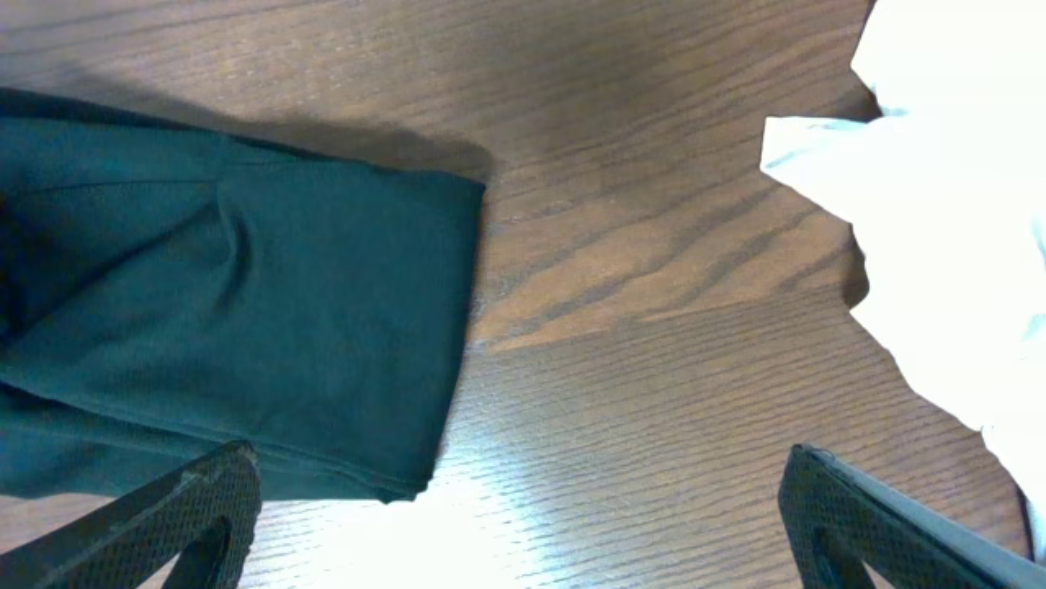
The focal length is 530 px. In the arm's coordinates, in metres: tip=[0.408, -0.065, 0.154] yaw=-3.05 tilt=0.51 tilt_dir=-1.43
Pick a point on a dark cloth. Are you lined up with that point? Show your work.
Dark cloth: pixel (237, 270)
Going straight down, the gripper lands at: (528, 391)
Gap right in the picture ≈ -0.136 m
Gap up in the picture ≈ 0.056 m
Picture right, in the arm's axes = (cos(yaw), sin(yaw)) = (cos(-3.05), sin(-3.05)) = (-0.996, -0.091)
Picture up, in the arm's axes = (-sin(yaw), cos(yaw)) = (0.091, -0.996)
Move = gap right × picture right + gap up × picture up = -0.136 × (-0.996, -0.091) + 0.056 × (0.091, -0.996) = (0.141, -0.043) m
Goal = tip + move = (0.408, -0.065) + (0.141, -0.043) = (0.549, -0.108) m
Distance to move = √(0.141² + (-0.043)²) = 0.147 m
Lined up (within 0.02 m)? 0.147 ≥ 0.02, so no
